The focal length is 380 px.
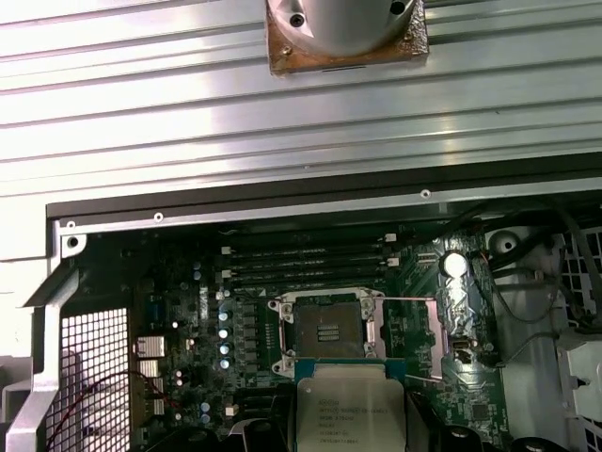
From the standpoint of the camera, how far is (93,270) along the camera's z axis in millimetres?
232

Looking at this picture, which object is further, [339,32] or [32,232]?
[339,32]

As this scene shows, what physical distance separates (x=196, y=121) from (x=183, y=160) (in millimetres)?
41

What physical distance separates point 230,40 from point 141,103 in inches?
4.37

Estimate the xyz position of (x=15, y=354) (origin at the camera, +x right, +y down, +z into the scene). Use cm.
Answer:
(-16.7, 7.3, 21.6)

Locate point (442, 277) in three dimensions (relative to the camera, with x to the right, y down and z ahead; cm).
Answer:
(12.3, 4.1, 32.4)

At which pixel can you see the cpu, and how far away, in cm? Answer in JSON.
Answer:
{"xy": [350, 418], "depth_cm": 14.6}

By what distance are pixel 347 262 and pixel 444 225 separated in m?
0.088

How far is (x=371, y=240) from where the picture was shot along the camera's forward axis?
32.9cm

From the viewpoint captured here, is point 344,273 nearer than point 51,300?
No

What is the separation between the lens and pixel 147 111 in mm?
377

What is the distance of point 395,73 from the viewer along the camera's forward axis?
14.48 inches

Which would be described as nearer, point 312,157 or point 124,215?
point 124,215

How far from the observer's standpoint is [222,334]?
0.328 metres

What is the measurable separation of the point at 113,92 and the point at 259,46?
15.6 cm

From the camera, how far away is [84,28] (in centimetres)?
38.7

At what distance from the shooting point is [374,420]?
0.145m

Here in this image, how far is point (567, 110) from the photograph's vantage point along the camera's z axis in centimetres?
34.9
